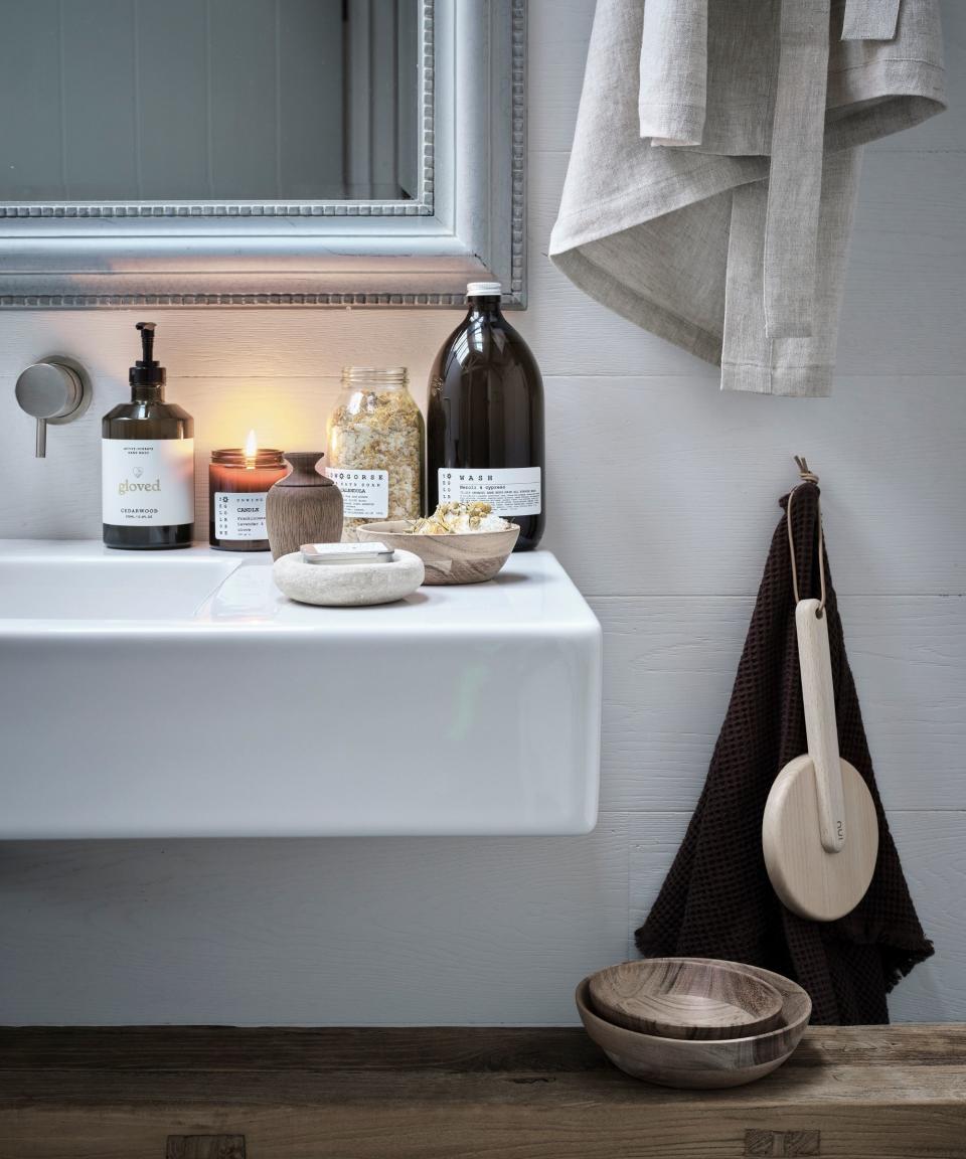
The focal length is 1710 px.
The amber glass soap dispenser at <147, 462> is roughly 0.08 meters across.
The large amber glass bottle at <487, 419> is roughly 0.10 meters across.
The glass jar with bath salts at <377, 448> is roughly 0.08 meters across.
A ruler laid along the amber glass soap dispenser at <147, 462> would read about 0.19 meters.
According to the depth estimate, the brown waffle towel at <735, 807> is 1.56 meters from the camera.
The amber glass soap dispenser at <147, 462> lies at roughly 1.46 meters from the camera.
